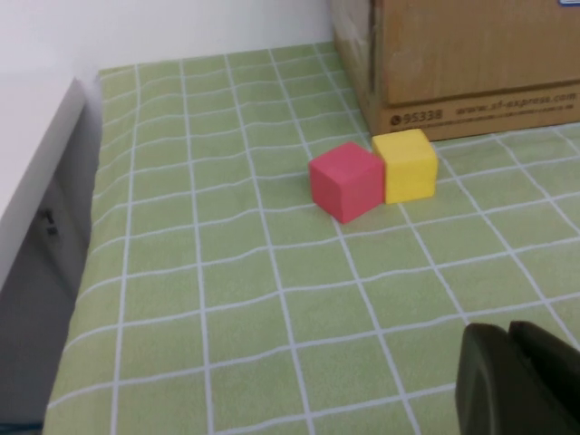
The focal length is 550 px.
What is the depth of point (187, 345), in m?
0.330
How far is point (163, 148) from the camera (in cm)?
51.1
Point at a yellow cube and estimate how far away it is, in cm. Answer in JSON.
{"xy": [408, 153], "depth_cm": 40.0}
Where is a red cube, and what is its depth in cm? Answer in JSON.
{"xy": [347, 176], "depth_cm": 38.6}
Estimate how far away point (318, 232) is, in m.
0.399
